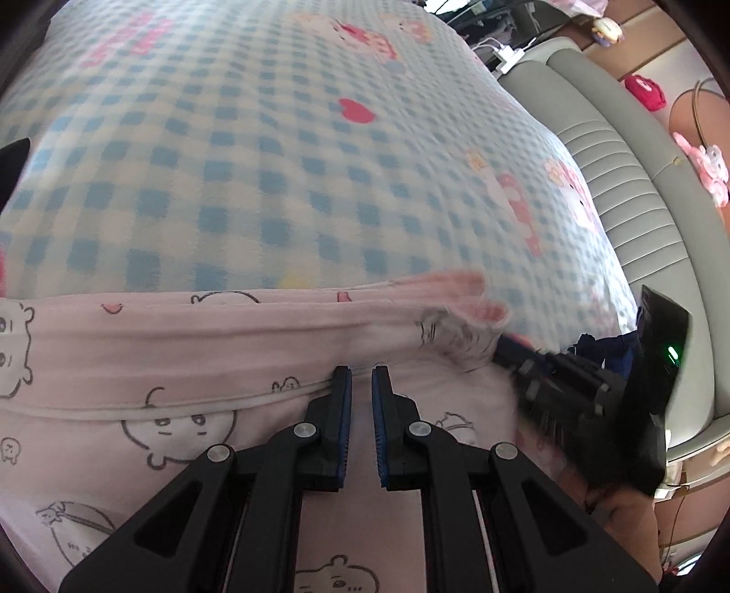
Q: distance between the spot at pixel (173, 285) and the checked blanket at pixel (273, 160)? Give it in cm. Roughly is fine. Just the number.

8

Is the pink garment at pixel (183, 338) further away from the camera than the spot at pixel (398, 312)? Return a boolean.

False

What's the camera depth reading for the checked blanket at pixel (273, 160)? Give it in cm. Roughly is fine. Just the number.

13

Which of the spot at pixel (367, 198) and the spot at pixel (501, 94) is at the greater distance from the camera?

spot at pixel (501, 94)

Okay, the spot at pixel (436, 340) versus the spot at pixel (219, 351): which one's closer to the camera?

spot at pixel (219, 351)

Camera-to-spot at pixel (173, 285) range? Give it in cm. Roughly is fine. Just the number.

8

